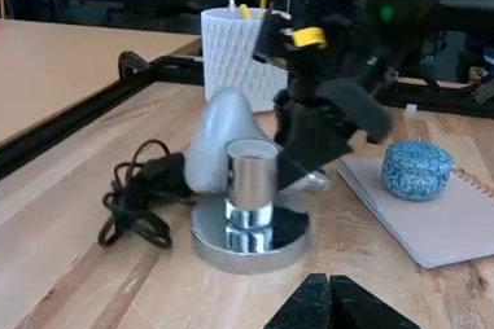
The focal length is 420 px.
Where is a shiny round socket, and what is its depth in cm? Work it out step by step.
Position in the image: (252, 152)
Endpoints: (252, 139), (252, 228)
Size in pixels = 228 - 139 = 89 px
True size ≈ 6.9 cm
Distance = focal length · true size / size in pixels = 420 · 6.9 / 89 = 32.6 cm
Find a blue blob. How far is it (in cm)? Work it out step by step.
Position in the image: (416, 162)
Endpoints: (383, 171), (450, 171)
Size in pixels = 450 - 383 = 67 px
True size ≈ 5.9 cm
Distance = focal length · true size / size in pixels = 420 · 5.9 / 67 = 37.0 cm
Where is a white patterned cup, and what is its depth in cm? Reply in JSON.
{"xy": [235, 71], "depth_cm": 55.1}
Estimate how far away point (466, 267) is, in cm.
33.1
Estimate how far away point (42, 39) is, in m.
0.948
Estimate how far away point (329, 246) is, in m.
0.345
